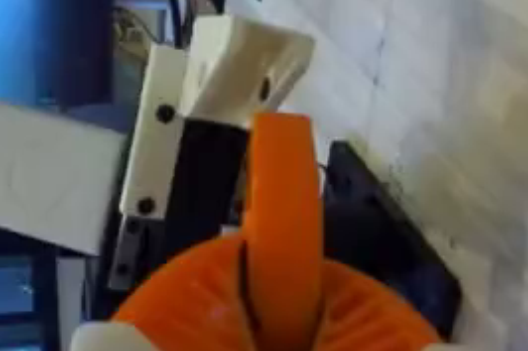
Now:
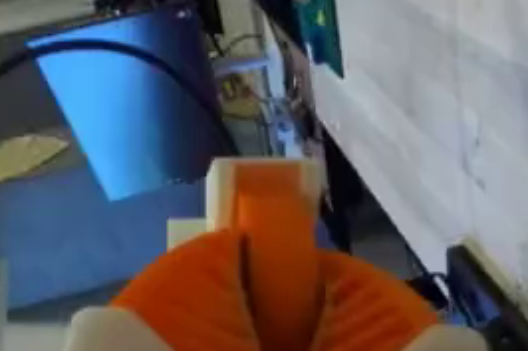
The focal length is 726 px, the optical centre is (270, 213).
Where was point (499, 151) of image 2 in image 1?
[401, 50]
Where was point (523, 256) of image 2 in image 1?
[403, 141]
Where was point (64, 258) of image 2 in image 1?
out of view
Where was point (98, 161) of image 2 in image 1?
out of view
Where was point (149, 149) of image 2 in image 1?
[32, 59]
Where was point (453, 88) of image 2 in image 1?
out of view
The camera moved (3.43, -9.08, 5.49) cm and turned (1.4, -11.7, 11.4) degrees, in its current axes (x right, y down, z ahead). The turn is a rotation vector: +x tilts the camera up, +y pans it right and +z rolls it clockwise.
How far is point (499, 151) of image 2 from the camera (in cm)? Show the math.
In image 1: (401, 50)
Lens distortion: small
Without the rotation = (401, 50) rotated by (-1.4, 11.7, -11.4) degrees = (524, 21)
Shift in y = 21 − 151 = -130 px
Pixels from centre = 21 − 213 = -192 px
Depth = (focal length × move down − pixels from centre × move ahead) / shift = (726 × (-9.08) − (-192) × 5.49) / (-130) = (-6592.08 − (-1054.08)) / (-130) = -5538 / (-130) = 42.6 cm
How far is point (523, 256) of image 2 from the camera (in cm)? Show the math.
In image 1: (403, 141)
Lens distortion: small
Without the rotation = (403, 141) rotated by (-1.4, 11.7, -11.4) degrees = (546, 114)
Shift in y = 114 − 256 = -142 px
Pixels from centre = 114 − 213 = -99 px
Depth = (focal length × move down − pixels from centre × move ahead) / shift = (726 × (-9.08) − (-99) × 5.49) / (-142) = (-6592.08 − (-543.51)) / (-142) = -6048.57 / (-142) = 42.6 cm
